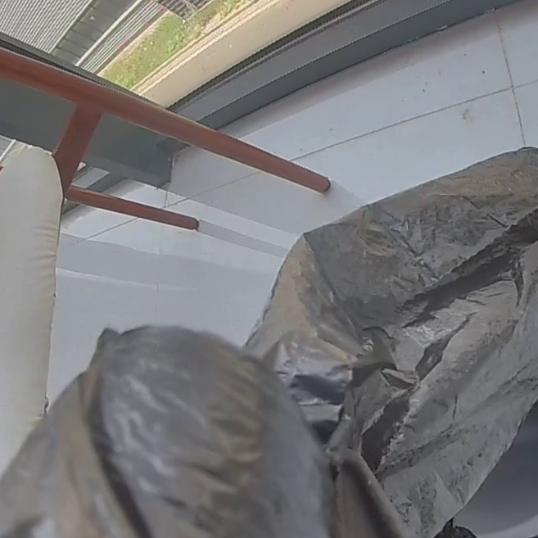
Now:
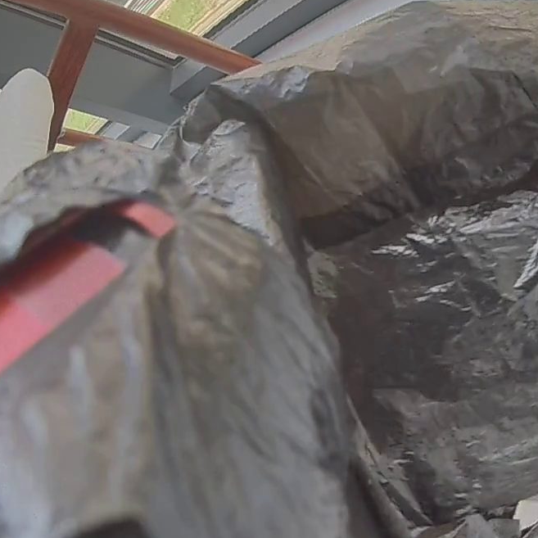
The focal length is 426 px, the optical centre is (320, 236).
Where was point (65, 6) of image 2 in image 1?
[76, 94]
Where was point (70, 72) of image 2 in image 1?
[75, 152]
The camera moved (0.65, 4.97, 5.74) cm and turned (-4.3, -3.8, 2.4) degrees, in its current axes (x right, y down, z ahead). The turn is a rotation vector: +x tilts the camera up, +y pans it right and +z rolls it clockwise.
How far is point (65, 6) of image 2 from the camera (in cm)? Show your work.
In image 1: (76, 94)
Lens distortion: too large to triangulate
Depth by eye: about 32.7 cm
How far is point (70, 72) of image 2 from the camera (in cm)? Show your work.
In image 1: (75, 152)
Lens distortion: too large to triangulate
Depth by eye: about 36.2 cm
